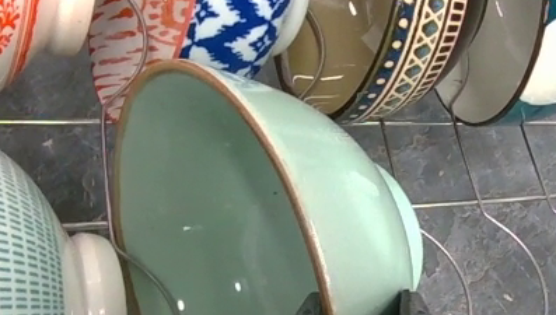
Estimate the camera's range to point (x=186, y=213). Report lengths in millimetres. A rough figure will do. Leave out the unit.

204

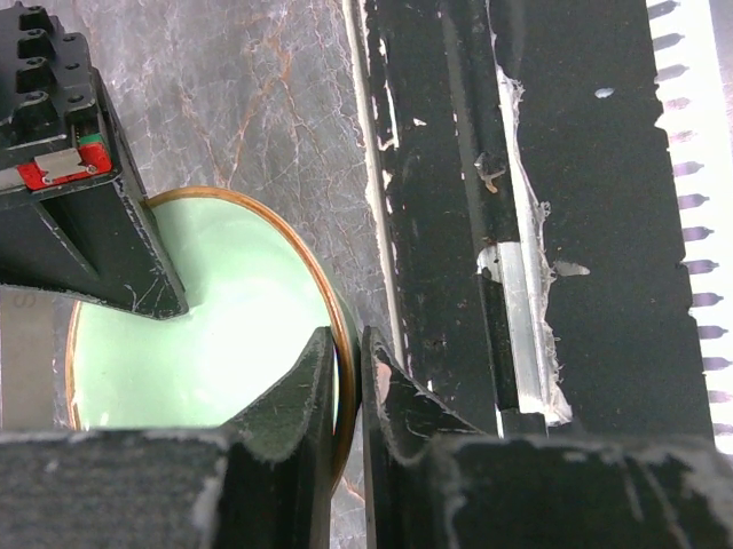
Estimate the camera's range to point (x=113, y=378). Report lengths in millimetres. A rough figure will do. Leave out the unit.

185

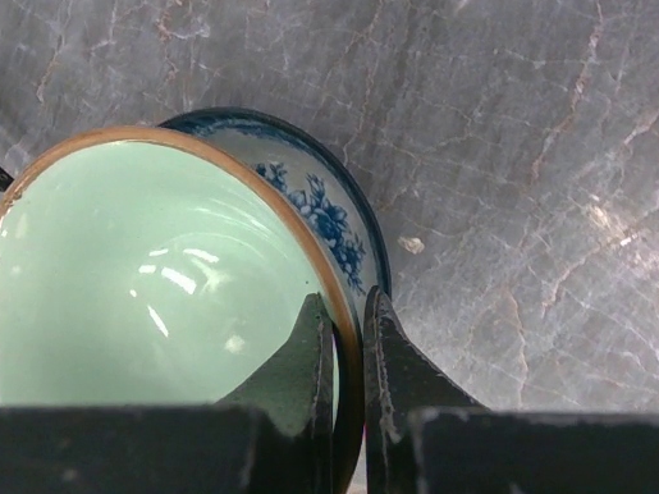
Estimate the camera's range to point (x=506, y=50). Report lengths in millimetres. A rough figure will do. Leave out the unit.

201

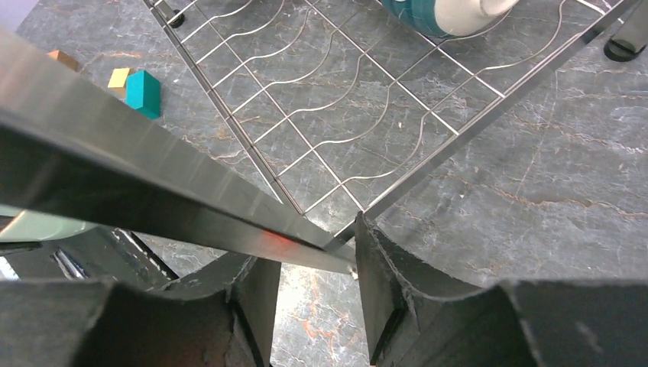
Estimate the camera's range to point (x=563, y=119). Report lengths in millimetres. A rough figure will do. Leave out the unit.

249

